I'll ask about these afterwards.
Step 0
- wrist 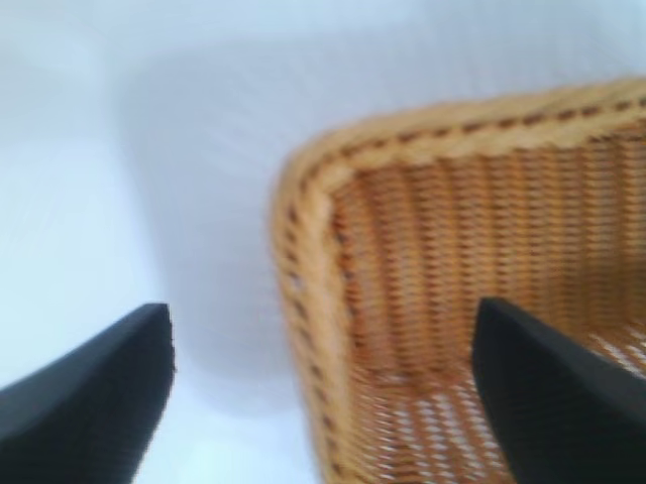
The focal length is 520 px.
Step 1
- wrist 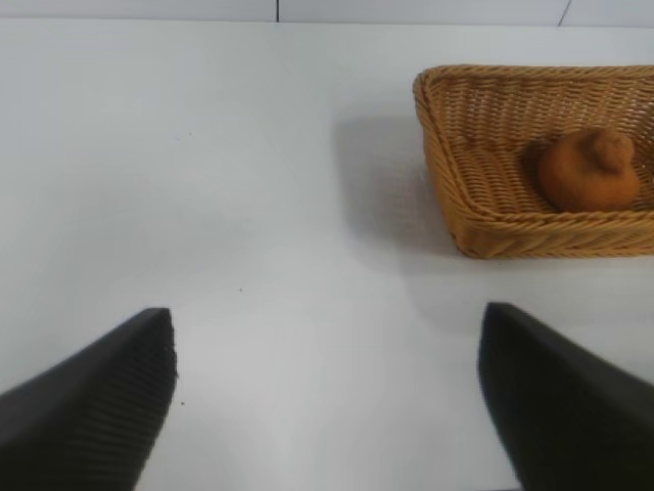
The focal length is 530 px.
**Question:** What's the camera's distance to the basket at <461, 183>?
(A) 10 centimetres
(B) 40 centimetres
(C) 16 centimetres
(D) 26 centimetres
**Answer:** B

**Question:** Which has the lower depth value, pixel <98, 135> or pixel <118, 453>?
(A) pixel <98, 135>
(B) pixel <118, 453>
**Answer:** B

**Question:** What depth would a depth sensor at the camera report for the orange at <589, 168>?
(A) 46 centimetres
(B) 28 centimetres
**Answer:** A

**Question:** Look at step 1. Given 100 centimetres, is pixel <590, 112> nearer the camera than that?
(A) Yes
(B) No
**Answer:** A

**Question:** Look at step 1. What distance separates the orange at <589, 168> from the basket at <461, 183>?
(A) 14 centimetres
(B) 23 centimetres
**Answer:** A

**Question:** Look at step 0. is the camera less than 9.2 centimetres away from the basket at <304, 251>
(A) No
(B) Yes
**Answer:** A

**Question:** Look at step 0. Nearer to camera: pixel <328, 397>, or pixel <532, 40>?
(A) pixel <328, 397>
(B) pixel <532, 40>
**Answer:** A

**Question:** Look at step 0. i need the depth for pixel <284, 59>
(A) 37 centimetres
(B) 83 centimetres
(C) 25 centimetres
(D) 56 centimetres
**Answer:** C

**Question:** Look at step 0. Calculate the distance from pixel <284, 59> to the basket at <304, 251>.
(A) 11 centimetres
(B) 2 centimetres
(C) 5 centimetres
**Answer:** A

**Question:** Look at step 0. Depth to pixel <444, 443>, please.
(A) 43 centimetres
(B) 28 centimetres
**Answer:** B

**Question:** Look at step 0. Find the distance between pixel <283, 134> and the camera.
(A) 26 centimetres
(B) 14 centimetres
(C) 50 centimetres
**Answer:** A

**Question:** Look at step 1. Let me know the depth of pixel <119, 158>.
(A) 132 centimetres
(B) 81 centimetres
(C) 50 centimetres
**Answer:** C

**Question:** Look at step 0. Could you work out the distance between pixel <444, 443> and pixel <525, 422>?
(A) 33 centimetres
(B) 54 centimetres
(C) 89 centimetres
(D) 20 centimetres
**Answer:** D

